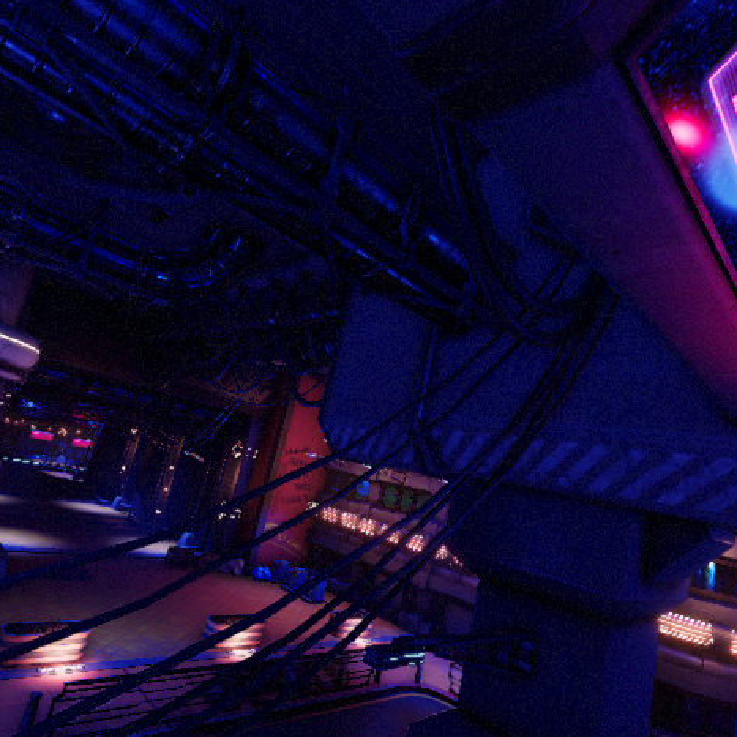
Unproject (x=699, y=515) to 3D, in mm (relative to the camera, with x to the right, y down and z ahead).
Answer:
(3678, 1635, 5495)

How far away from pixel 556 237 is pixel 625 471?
3.01m

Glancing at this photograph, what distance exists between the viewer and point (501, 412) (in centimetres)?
685

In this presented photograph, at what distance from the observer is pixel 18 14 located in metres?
3.32

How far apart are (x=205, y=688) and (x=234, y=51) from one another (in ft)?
15.3

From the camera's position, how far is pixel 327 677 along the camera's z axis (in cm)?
1652

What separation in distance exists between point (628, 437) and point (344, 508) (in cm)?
2663

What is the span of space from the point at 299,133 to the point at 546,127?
3820 millimetres

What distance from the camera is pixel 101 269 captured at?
11468 mm

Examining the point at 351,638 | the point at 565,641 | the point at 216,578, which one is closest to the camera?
the point at 351,638

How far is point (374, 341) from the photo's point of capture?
11.3 meters

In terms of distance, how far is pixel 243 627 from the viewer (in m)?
1.76

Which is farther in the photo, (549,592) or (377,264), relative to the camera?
(549,592)

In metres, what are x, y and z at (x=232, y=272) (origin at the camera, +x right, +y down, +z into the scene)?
(-3.62, -2.55, 13.65)

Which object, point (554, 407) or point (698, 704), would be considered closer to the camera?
point (554, 407)

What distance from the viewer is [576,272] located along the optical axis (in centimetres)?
670

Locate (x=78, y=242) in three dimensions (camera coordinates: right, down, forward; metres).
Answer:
(-6.29, -2.72, 11.15)

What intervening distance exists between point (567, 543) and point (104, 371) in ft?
82.4

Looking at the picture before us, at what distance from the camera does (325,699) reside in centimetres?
1566

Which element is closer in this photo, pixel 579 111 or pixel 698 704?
pixel 579 111

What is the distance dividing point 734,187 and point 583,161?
79cm

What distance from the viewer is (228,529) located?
101 feet

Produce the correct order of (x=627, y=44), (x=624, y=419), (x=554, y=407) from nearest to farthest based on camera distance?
(x=627, y=44), (x=554, y=407), (x=624, y=419)
